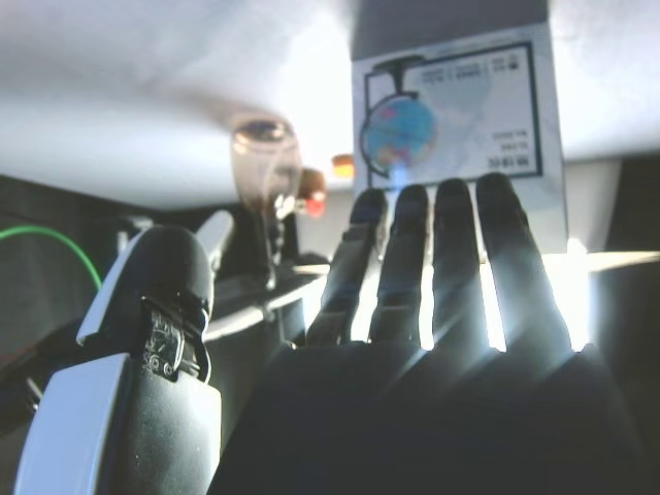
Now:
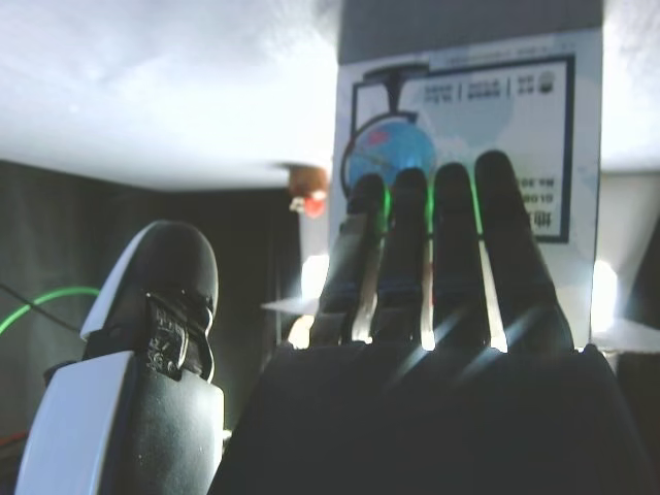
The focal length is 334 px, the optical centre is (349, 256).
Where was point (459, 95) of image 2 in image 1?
[449, 76]
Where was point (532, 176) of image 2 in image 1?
[510, 130]
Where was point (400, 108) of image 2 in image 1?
[404, 90]
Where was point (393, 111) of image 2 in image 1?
[399, 92]
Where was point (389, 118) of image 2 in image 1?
[396, 97]
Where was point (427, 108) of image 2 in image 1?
[425, 88]
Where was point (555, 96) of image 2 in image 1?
[521, 71]
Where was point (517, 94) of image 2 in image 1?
[493, 71]
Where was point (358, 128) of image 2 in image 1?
[371, 108]
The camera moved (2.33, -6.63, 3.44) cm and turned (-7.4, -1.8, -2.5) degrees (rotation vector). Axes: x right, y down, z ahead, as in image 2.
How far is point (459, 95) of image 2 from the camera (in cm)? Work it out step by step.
In image 1: (449, 76)
Lens distortion: small
Without the rotation = (449, 76) rotated by (7.4, 1.8, 2.5) degrees = (479, 19)
Shift in y = 19 - 95 = -76 px
Pixels from centre = 19 - 256 = -237 px
Depth = (focal length * move down - pixels from centre * move ahead) / shift = (334 * (-6.63) - (-237) * 3.44) / (-76) = (-2214.42 - (-815.28)) / (-76) = -1399.14 / (-76) = 18.4 cm
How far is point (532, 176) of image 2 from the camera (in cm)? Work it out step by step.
In image 1: (510, 130)
Lens distortion: small
Without the rotation = (510, 130) rotated by (7.4, 1.8, 2.5) degrees = (540, 83)
Shift in y = 83 - 176 = -93 px
Pixels from centre = 83 - 256 = -173 px
Depth = (focal length * move down - pixels from centre * move ahead) / shift = (334 * (-6.63) - (-173) * 3.44) / (-93) = (-2214.42 - (-595.12)) / (-93) = -1619.3 / (-93) = 17.4 cm
